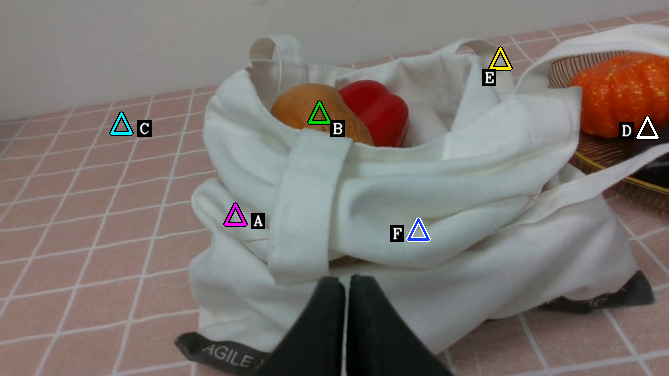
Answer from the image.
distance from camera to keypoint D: 345mm
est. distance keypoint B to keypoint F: 86mm
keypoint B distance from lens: 252mm
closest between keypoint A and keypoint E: keypoint A
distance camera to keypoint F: 209mm
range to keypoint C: 507mm
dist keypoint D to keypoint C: 485mm
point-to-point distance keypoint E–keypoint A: 252mm
